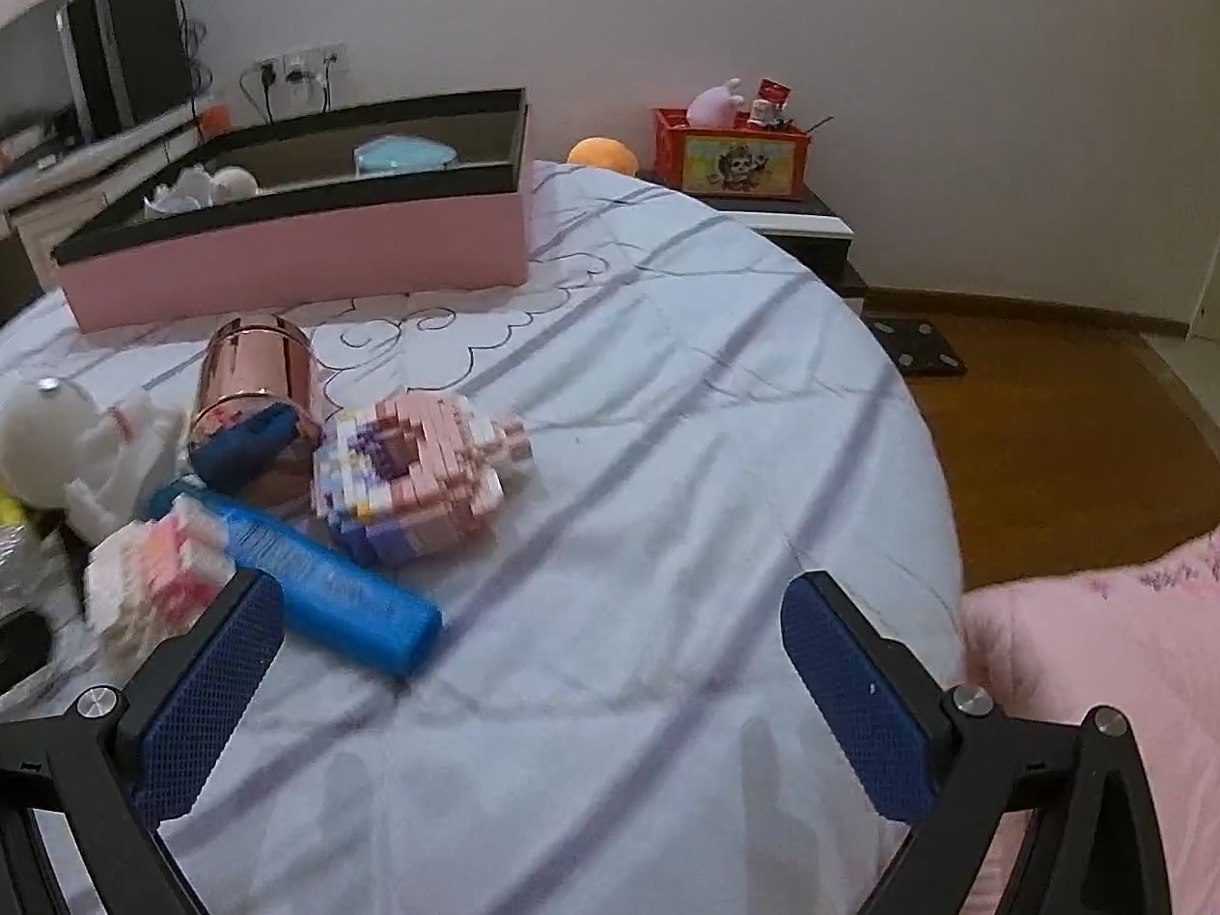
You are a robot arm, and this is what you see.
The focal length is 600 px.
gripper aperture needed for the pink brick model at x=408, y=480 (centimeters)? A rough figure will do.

About 6 centimeters across.

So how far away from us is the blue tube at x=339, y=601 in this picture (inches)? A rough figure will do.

Close to 5 inches.

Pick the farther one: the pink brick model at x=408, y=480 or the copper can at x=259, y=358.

Probably the copper can.

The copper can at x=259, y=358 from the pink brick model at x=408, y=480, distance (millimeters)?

About 71 millimeters, straight-line.

